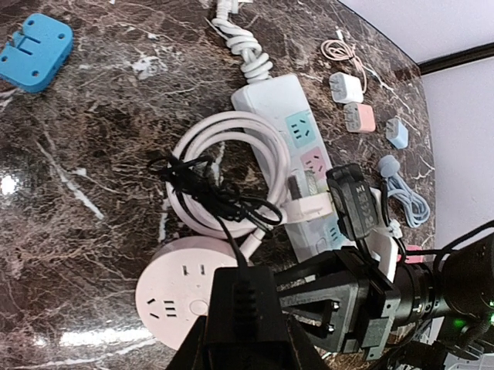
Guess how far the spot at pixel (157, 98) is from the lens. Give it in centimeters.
~22.4 centimeters
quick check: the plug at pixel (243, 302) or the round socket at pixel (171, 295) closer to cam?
The plug
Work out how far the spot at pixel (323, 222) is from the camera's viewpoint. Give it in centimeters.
~28.1 centimeters
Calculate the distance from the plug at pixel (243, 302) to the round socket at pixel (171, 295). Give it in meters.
~0.110 meters
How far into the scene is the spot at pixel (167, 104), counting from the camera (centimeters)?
~22.9 centimeters
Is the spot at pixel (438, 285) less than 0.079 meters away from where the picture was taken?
No
